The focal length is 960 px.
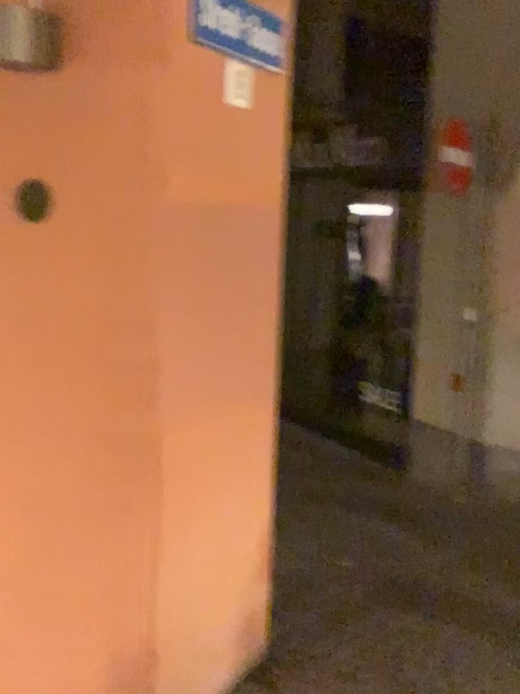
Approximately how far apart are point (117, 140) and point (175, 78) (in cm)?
27

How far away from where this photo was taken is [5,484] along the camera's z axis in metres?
3.28

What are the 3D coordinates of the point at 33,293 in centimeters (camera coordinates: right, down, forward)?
(-74, -18, 316)

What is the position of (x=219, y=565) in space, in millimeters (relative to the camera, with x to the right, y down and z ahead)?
(-140, 769, 3437)

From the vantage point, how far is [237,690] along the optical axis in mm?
3648

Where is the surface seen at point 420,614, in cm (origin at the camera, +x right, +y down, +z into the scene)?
(76, 125, 453)

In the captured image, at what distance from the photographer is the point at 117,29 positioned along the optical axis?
2.92 m

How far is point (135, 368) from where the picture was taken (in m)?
3.01

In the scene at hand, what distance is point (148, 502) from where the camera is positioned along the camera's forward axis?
10.0ft

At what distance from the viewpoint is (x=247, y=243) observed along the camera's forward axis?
11.0 feet

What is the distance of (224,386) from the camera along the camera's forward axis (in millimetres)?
3333

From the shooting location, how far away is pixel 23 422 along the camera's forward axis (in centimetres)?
323

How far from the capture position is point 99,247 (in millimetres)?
3032
